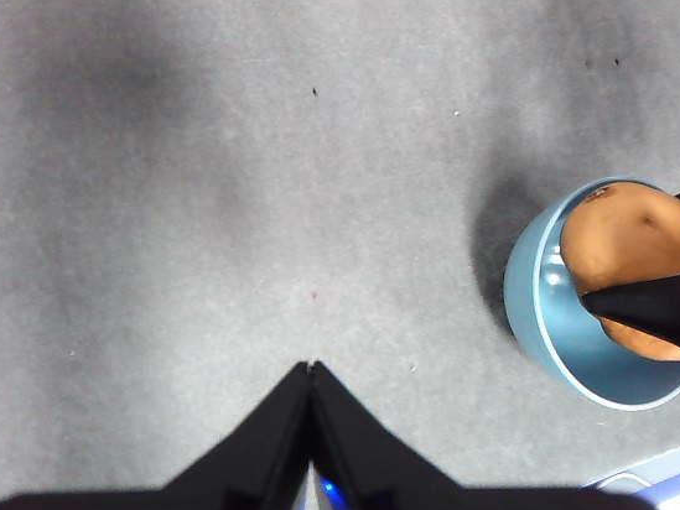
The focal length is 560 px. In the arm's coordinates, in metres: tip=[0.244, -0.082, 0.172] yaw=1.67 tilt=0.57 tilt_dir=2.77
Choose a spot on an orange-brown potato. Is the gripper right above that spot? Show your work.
Orange-brown potato: pixel (631, 232)
Where the gripper would land: (218, 373)
Gap right in the image: about 0.172 m
Gap up in the image: about 0.063 m
Image right, in the arm's axes = (cos(yaw), sin(yaw)) = (cos(1.67), sin(1.67)) = (-0.099, 0.995)
Image up, in the arm's axes = (-sin(yaw), cos(yaw)) = (-0.995, -0.099)
Move = gap right * image right + gap up * image up = 0.172 * (-0.099, 0.995) + 0.063 * (-0.995, -0.099) = (-0.080, 0.165) m
New position = tip + move = (0.244, -0.082) + (-0.080, 0.165) = (0.164, 0.083) m
Length of the move = sqrt((-0.080)^2 + 0.165^2) = 0.183 m
Lined up (within 0.02 m)? 0.183 >= 0.02, so no
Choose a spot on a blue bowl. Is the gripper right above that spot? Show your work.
Blue bowl: pixel (562, 337)
Where the gripper would land: (218, 373)
Gap right in the image: about 0.202 m
Gap up in the image: about 0.018 m
Image right, in the arm's axes = (cos(yaw), sin(yaw)) = (cos(1.67), sin(1.67)) = (-0.099, 0.995)
Image up, in the arm's axes = (-sin(yaw), cos(yaw)) = (-0.995, -0.099)
Move = gap right * image right + gap up * image up = 0.202 * (-0.099, 0.995) + 0.018 * (-0.995, -0.099) = (-0.038, 0.199) m
New position = tip + move = (0.244, -0.082) + (-0.038, 0.199) = (0.206, 0.117) m
Length of the move = sqrt((-0.038)^2 + 0.199^2) = 0.203 m
Lined up (within 0.02 m)? 0.203 >= 0.02, so no
